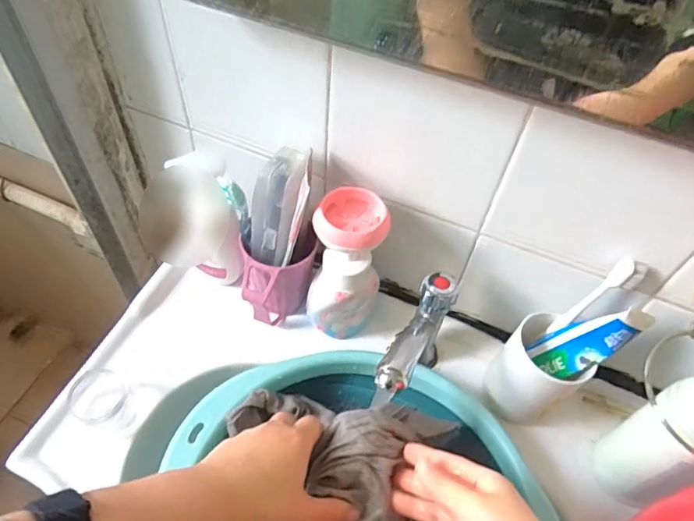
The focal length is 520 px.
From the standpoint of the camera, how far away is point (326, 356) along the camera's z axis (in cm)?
51.3

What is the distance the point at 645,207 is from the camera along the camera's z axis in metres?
0.39

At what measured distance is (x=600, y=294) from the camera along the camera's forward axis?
0.44m

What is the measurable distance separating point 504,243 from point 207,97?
0.32 metres

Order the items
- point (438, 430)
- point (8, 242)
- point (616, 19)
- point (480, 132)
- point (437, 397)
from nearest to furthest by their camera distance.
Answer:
point (616, 19) < point (480, 132) < point (438, 430) < point (437, 397) < point (8, 242)

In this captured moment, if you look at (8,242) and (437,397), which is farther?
(8,242)

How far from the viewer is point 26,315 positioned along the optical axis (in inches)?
56.82

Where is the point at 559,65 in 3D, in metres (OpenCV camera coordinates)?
(0.123, -0.113, 0.300)

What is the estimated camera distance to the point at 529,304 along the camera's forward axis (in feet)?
1.67

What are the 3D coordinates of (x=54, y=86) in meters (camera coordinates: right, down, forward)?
(-0.271, -0.161, 0.484)

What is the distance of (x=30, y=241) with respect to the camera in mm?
1364

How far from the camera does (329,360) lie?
513mm

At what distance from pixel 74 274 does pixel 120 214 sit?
0.99 metres

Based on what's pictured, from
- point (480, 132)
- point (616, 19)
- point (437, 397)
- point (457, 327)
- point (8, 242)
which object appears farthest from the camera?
point (8, 242)

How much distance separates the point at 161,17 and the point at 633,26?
1.186 feet

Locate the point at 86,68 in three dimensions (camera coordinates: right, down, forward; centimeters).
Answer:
(-24.9, -18.4, 49.8)

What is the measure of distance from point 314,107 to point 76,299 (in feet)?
4.35

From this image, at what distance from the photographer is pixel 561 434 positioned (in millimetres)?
526

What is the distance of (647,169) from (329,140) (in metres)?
0.25

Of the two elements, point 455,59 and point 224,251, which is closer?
point 224,251

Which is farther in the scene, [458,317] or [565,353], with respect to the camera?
[458,317]

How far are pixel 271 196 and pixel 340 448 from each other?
21.7 cm

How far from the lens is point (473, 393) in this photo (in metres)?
0.53
